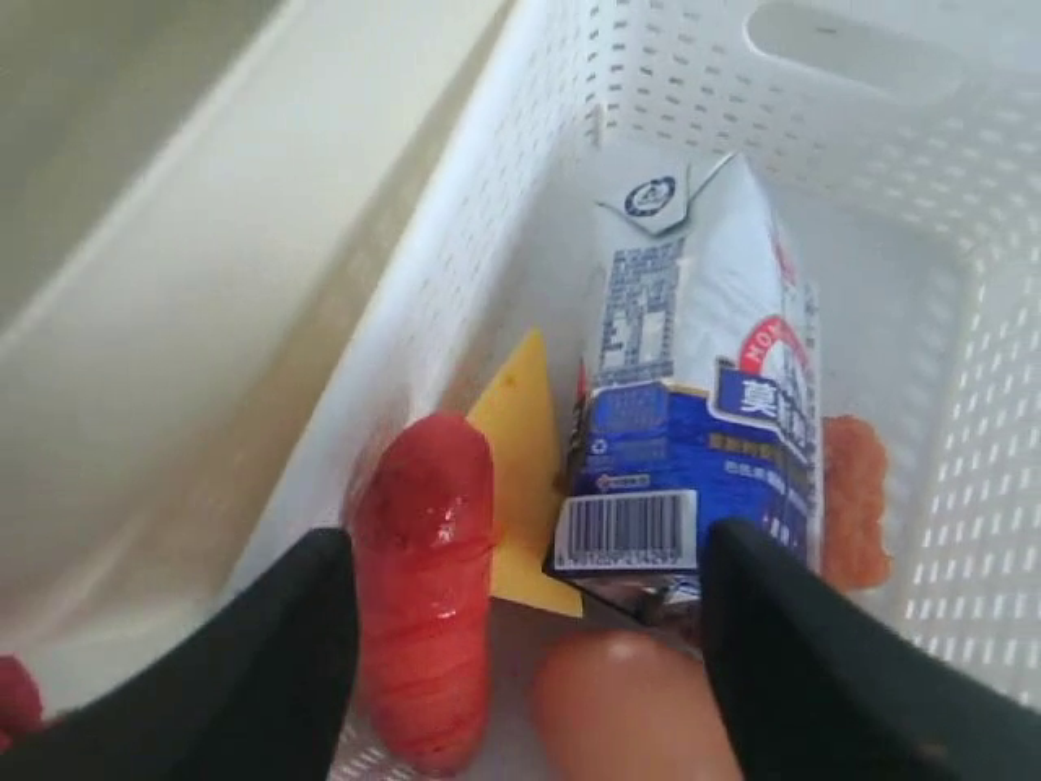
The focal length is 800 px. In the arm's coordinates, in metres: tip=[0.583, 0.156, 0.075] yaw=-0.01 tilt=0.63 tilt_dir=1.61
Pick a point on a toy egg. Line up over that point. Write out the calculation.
Toy egg: pixel (627, 708)
Where the gripper would land: (527, 583)
Error right in the image: about 0.022 m
Error up in the image: about -0.026 m
Image right, in the arm's axes = (cos(yaw), sin(yaw)) = (cos(-0.01), sin(-0.01)) = (1.000, -0.010)
Image up, in the arm's axes = (-sin(yaw), cos(yaw)) = (0.010, 1.000)
Move = error right * image right + error up * image up = 0.022 * (1.000, -0.010) + (-0.026) * (0.010, 1.000) = (0.022, -0.026) m
Goal = tip + move = (0.583, 0.156) + (0.022, -0.026) = (0.605, 0.130) m
Distance to move = sqrt(0.022^2 + (-0.026)^2) = 0.034 m
Lined up already (within 0.02 m)? 0.034 >= 0.02, so no
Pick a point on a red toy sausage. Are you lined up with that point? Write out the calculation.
Red toy sausage: pixel (426, 588)
Where the gripper would land: (527, 583)
Error right in the image: about -0.019 m
Error up in the image: about -0.001 m
Image right, in the arm's axes = (cos(yaw), sin(yaw)) = (cos(-0.01), sin(-0.01)) = (1.000, -0.010)
Image up, in the arm's axes = (-sin(yaw), cos(yaw)) = (0.010, 1.000)
Move = error right * image right + error up * image up = -0.019 * (1.000, -0.010) + (-0.001) * (0.010, 1.000) = (-0.019, -0.001) m
Goal = tip + move = (0.583, 0.156) + (-0.019, -0.001) = (0.564, 0.155) m
Distance to move = sqrt((-0.019)^2 + (-0.001)^2) = 0.019 m
Lined up (within 0.02 m)? 0.019 < 0.02, so yes
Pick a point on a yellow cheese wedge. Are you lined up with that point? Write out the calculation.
Yellow cheese wedge: pixel (529, 472)
Where the gripper would land: (527, 583)
Error right in the image: about 0.001 m
Error up in the image: about 0.025 m
Image right, in the arm's axes = (cos(yaw), sin(yaw)) = (cos(-0.01), sin(-0.01)) = (1.000, -0.010)
Image up, in the arm's axes = (-sin(yaw), cos(yaw)) = (0.010, 1.000)
Move = error right * image right + error up * image up = 0.001 * (1.000, -0.010) + 0.025 * (0.010, 1.000) = (0.001, 0.025) m
Goal = tip + move = (0.583, 0.156) + (0.001, 0.025) = (0.584, 0.181) m
Distance to move = sqrt(0.001^2 + 0.025^2) = 0.025 m
Lined up (within 0.02 m)? 0.025 >= 0.02, so no
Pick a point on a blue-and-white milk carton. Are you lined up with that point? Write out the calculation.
Blue-and-white milk carton: pixel (700, 375)
Where the gripper would land: (527, 583)
Error right in the image: about 0.036 m
Error up in the image: about 0.042 m
Image right, in the arm's axes = (cos(yaw), sin(yaw)) = (cos(-0.01), sin(-0.01)) = (1.000, -0.010)
Image up, in the arm's axes = (-sin(yaw), cos(yaw)) = (0.010, 1.000)
Move = error right * image right + error up * image up = 0.036 * (1.000, -0.010) + 0.042 * (0.010, 1.000) = (0.036, 0.042) m
Goal = tip + move = (0.583, 0.156) + (0.036, 0.042) = (0.619, 0.198) m
Distance to move = sqrt(0.036^2 + 0.042^2) = 0.055 m
Lined up (within 0.02 m)? 0.055 >= 0.02, so no
